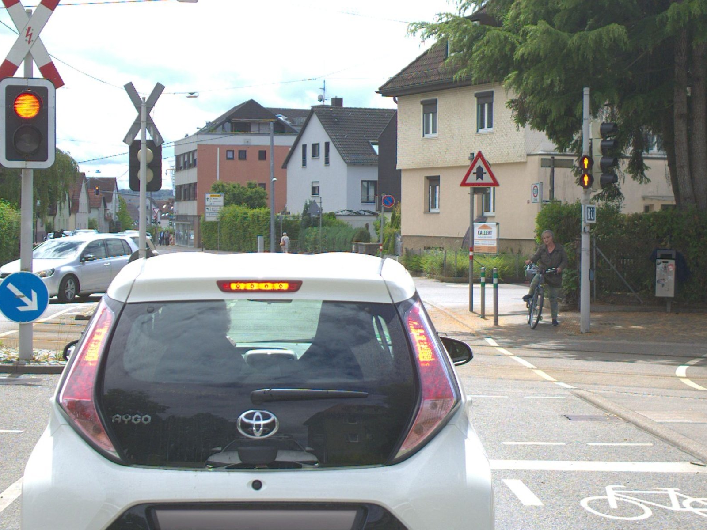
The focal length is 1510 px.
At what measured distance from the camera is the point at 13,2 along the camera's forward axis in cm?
1709

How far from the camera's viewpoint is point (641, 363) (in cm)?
2113

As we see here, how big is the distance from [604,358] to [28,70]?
30.7ft

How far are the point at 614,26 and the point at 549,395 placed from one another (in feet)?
42.6

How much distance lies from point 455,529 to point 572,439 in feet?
25.0

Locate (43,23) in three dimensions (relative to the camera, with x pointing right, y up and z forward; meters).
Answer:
(-3.52, 2.73, 17.14)

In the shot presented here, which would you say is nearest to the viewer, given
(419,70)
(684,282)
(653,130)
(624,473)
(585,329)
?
(624,473)

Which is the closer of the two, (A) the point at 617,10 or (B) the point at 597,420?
(B) the point at 597,420

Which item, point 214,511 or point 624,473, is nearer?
point 214,511

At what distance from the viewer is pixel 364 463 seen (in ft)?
16.1

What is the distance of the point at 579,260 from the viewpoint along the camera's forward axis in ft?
86.3

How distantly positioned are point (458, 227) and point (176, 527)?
5080cm

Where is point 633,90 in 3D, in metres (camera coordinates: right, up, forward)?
(5.43, 3.36, 29.48)

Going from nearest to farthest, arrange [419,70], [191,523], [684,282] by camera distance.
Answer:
1. [191,523]
2. [684,282]
3. [419,70]

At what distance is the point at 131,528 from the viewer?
194 inches

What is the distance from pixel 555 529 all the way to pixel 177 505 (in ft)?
12.1

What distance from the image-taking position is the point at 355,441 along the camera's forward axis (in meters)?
4.99

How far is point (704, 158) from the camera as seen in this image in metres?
28.3

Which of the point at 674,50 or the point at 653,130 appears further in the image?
the point at 653,130

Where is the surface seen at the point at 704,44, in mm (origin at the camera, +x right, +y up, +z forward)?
(6930, 4324, 30065)

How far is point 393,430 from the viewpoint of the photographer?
4.97 metres

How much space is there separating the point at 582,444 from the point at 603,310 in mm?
16642

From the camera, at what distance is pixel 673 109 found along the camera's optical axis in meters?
28.8
